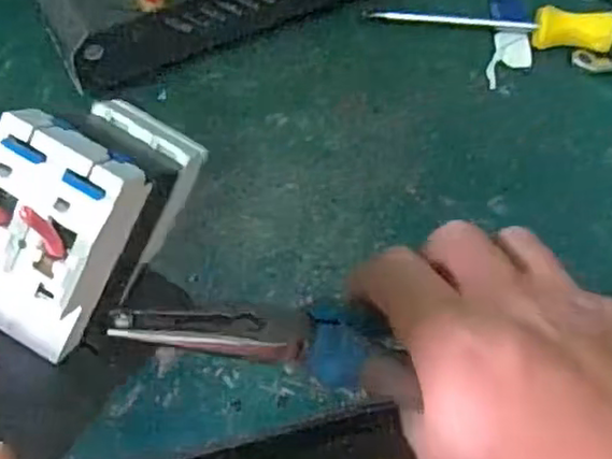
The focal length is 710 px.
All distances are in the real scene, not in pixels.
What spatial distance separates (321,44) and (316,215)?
4.73 inches

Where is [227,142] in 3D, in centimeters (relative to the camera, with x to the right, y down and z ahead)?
(-4.4, -4.8, 38.7)

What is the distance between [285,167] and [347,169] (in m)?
0.033

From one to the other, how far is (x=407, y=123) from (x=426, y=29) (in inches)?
3.01

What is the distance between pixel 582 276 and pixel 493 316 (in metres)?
0.166

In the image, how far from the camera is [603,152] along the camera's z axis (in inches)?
15.71

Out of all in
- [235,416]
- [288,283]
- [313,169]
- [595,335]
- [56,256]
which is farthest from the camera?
[313,169]

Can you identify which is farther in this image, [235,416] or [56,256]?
[235,416]

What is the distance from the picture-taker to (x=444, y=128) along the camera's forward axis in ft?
1.313

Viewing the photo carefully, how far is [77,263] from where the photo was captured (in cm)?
17.5

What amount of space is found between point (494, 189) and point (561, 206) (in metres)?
0.035

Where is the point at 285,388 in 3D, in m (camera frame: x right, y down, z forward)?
(-0.010, 0.071, 0.316)

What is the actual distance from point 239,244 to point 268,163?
5.2cm

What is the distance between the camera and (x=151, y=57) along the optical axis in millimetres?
405

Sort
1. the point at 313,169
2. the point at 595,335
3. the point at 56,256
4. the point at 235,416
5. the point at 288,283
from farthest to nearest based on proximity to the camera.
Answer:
the point at 313,169 > the point at 288,283 > the point at 235,416 > the point at 595,335 > the point at 56,256

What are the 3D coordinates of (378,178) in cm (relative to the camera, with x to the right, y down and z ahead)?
(3.6, -2.7, 38.0)

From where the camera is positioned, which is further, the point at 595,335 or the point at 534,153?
the point at 534,153

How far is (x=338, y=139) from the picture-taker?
0.392 m

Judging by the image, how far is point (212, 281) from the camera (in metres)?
0.342

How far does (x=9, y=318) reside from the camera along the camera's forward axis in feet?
0.654

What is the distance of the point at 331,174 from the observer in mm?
380

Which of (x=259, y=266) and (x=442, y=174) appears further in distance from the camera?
(x=442, y=174)

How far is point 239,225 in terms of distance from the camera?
36.1cm
